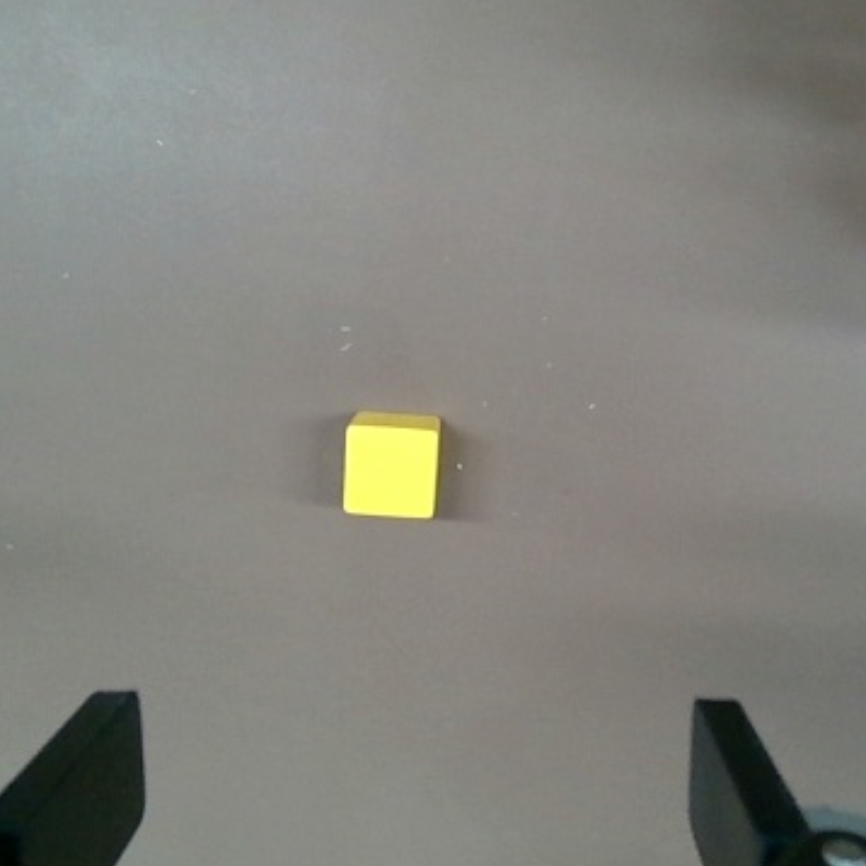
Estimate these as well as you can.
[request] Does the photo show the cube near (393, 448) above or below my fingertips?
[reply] above
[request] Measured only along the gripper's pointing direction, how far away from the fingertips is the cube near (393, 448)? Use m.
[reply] 0.34
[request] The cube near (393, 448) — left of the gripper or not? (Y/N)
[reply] Y
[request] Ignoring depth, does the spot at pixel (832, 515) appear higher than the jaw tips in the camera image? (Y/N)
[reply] Y
